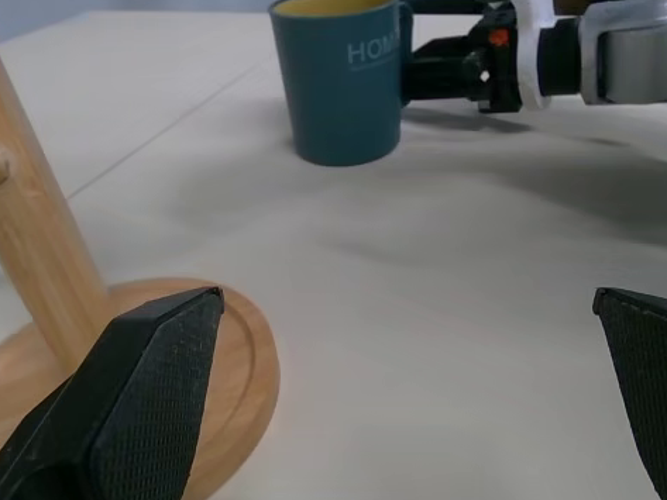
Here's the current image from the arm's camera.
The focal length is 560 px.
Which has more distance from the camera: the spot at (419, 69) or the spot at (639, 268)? The spot at (419, 69)
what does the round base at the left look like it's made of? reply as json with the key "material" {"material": "wood"}
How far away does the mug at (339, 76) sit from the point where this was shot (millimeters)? 331 millimeters
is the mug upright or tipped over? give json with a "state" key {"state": "upright"}
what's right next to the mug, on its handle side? another robot gripper
